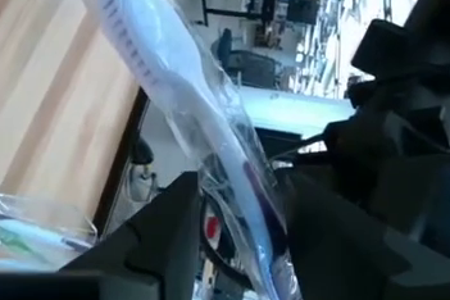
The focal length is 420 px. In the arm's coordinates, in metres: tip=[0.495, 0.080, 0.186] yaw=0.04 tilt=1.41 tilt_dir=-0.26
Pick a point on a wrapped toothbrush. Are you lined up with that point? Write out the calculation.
Wrapped toothbrush: pixel (177, 105)
Going straight down, the gripper lands: left of the picture
Offset right in the picture: about 0.007 m
Offset up in the picture: about 0.021 m
Picture right, in the arm's axes = (cos(yaw), sin(yaw)) = (cos(0.04), sin(0.04)) = (0.999, 0.040)
Picture up, in the arm's axes = (-sin(yaw), cos(yaw)) = (-0.040, 0.999)
Move = offset right * picture right + offset up * picture up = 0.007 * (0.999, 0.040) + 0.021 * (-0.040, 0.999) = (0.006, 0.021) m
Target = tip + move = (0.495, 0.080) + (0.006, 0.021) = (0.501, 0.101) m
Distance to move = sqrt(0.006^2 + 0.021^2) = 0.022 m
Lined up (within 0.02 m)? 0.022 >= 0.02, so no
